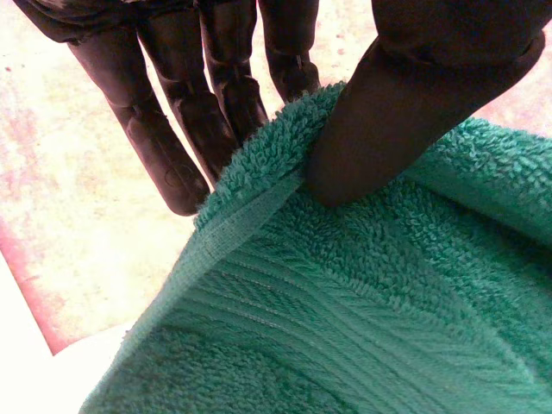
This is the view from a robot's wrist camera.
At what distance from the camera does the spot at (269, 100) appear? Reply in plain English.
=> 62.5 cm.
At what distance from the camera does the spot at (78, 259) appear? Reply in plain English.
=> 59.6 cm.
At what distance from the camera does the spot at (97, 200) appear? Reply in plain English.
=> 58.9 cm.
